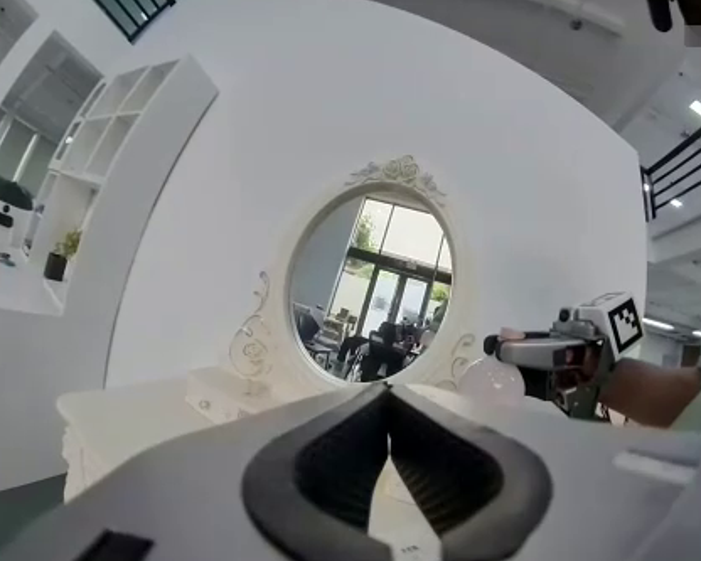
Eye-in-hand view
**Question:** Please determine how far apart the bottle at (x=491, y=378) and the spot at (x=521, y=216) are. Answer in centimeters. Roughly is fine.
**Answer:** 58

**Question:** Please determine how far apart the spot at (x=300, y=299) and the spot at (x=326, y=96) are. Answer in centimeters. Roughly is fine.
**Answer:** 77

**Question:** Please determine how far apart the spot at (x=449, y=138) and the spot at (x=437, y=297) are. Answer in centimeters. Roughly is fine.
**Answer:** 52

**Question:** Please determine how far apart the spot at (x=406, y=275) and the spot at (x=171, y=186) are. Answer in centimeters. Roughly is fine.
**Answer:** 103

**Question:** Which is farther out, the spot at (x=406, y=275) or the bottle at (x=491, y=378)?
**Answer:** spot at (x=406, y=275)

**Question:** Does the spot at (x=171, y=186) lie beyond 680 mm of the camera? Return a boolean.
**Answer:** true

